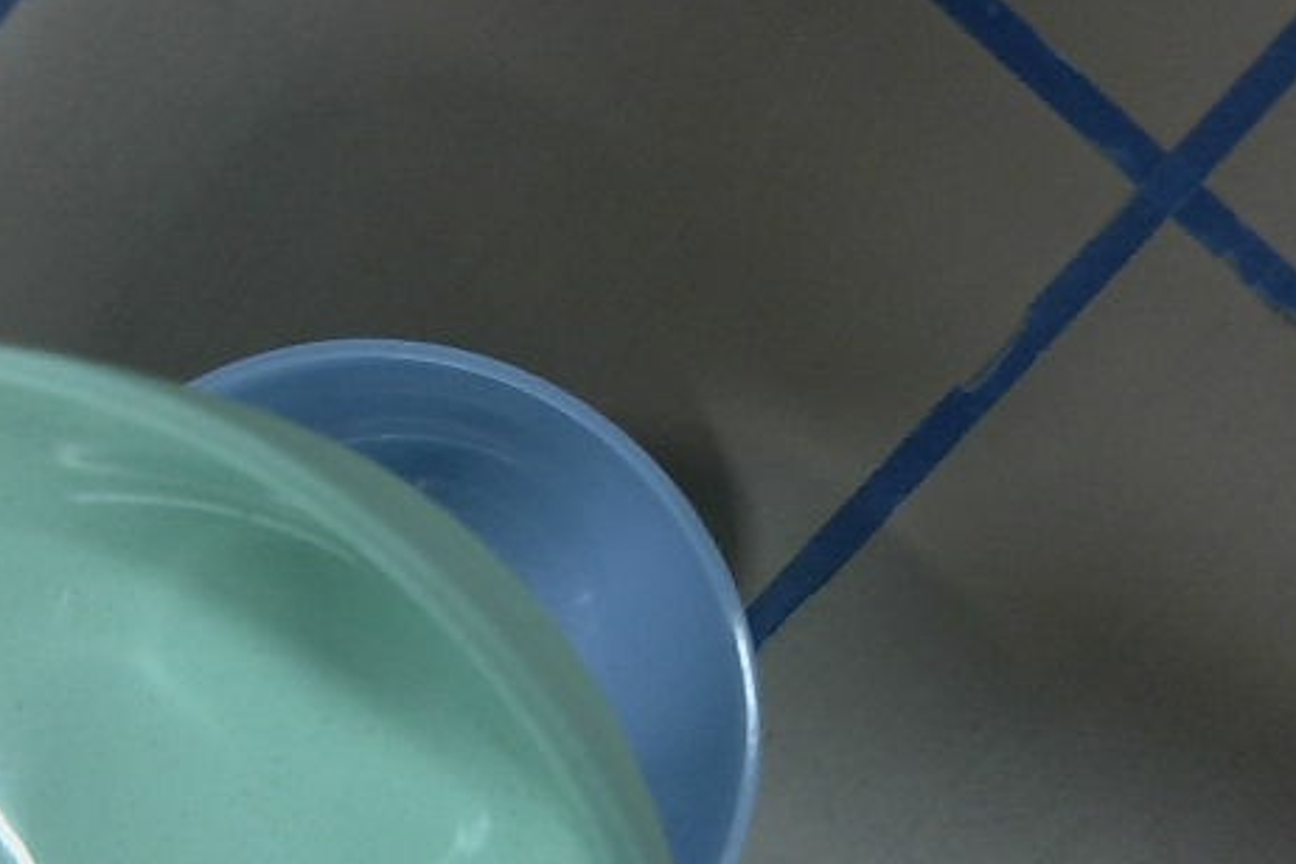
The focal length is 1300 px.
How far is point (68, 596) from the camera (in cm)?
18.4
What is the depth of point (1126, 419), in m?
0.304
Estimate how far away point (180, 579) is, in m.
0.183
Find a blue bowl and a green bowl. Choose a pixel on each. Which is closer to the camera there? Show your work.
Blue bowl: pixel (632, 626), depth: about 28.8 cm
Green bowl: pixel (88, 767), depth: about 18.8 cm
Compare the depths: 18.8 < 28.8
Answer: green bowl
